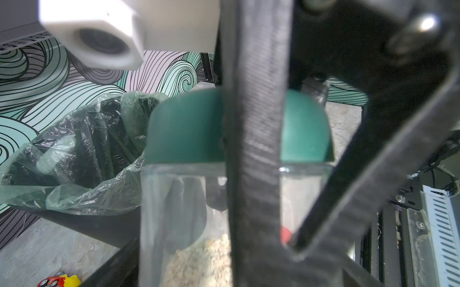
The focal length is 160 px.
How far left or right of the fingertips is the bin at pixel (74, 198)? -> 13.9 centimeters left
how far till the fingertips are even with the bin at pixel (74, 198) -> 4.9 centimeters
